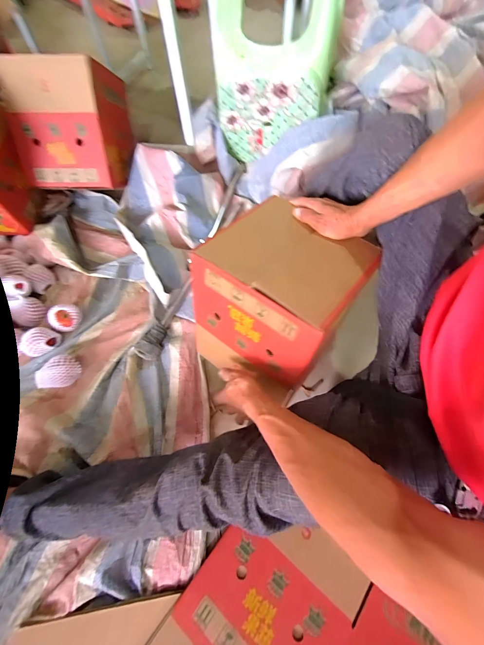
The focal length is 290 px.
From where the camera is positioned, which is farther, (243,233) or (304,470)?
(243,233)

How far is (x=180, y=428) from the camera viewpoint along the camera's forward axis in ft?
2.153

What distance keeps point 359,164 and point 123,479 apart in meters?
0.664

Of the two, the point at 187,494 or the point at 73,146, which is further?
the point at 73,146

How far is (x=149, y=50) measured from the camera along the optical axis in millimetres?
1607

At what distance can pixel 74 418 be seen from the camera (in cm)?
64.6

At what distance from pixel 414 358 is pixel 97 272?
765mm

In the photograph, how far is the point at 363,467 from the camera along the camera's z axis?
274mm

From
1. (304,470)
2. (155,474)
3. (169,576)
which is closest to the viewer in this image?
(304,470)

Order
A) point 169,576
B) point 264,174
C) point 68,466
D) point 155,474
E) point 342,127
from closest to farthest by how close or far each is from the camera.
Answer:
1. point 155,474
2. point 169,576
3. point 68,466
4. point 342,127
5. point 264,174

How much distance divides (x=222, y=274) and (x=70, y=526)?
0.463 m

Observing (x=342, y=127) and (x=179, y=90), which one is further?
(x=179, y=90)

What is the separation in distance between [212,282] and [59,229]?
2.153 feet

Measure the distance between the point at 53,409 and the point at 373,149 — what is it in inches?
32.36

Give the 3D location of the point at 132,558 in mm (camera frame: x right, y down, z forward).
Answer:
(-197, 426, 526)

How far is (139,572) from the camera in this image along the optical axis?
1.686ft

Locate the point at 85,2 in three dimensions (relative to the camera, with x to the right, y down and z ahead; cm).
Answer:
(-91.1, -186.9, 170.1)

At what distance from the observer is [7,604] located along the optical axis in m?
0.487

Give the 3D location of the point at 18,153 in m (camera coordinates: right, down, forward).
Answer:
(-0.603, -0.455, 0.785)

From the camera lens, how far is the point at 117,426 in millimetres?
637

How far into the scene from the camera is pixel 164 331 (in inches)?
29.32

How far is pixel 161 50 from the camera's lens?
1608 millimetres

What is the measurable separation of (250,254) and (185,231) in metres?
0.456
